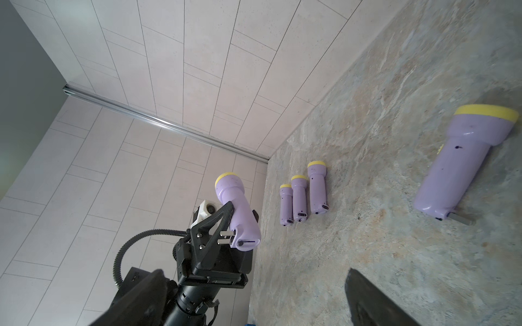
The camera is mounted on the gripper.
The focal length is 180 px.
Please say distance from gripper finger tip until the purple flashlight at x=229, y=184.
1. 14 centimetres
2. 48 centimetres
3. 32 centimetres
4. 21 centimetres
4
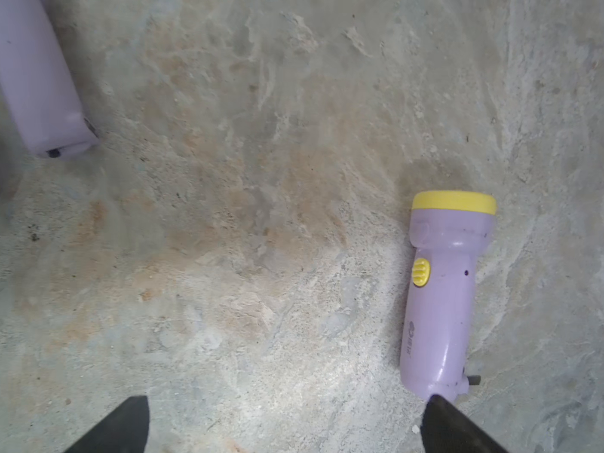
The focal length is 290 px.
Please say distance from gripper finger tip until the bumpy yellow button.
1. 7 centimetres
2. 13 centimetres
2
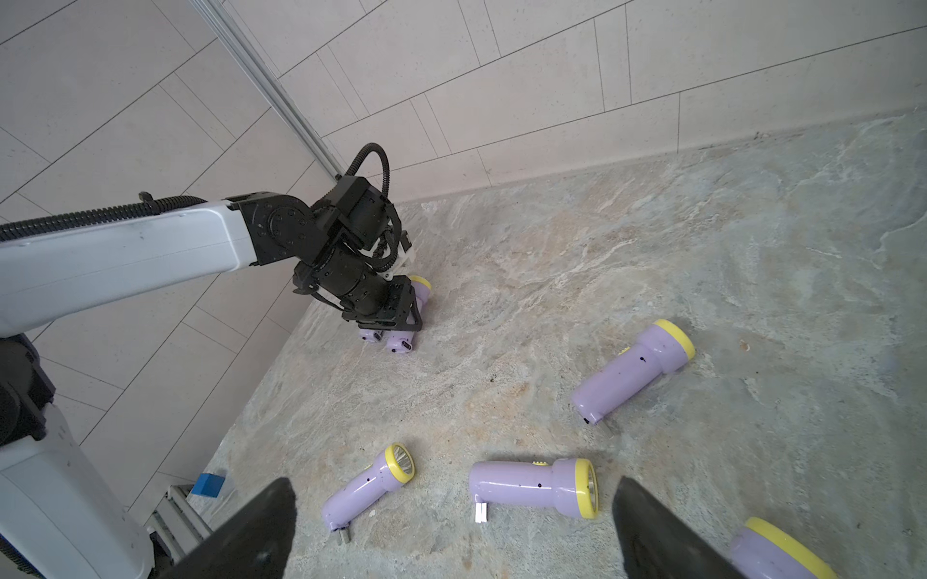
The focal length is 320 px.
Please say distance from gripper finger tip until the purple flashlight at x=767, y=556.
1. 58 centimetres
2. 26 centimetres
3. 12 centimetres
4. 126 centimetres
2
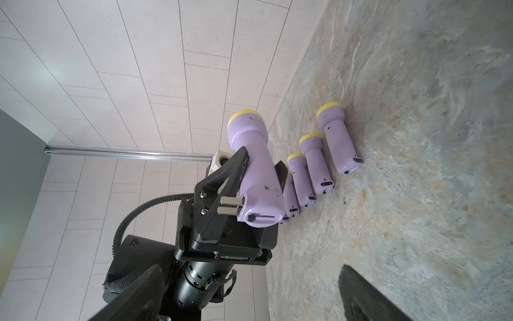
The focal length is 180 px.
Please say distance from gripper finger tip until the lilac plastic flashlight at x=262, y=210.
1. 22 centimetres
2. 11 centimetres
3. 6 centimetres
3
